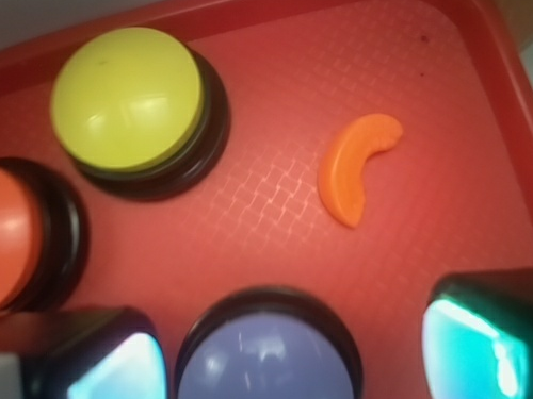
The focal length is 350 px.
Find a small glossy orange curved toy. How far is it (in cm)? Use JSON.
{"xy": [373, 134], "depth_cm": 17.7}
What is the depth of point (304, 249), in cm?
17.8
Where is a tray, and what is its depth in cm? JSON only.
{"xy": [317, 47], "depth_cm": 19.6}
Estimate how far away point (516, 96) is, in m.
0.182
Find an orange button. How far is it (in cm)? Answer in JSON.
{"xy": [9, 225], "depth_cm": 14.4}
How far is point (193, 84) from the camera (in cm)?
15.7
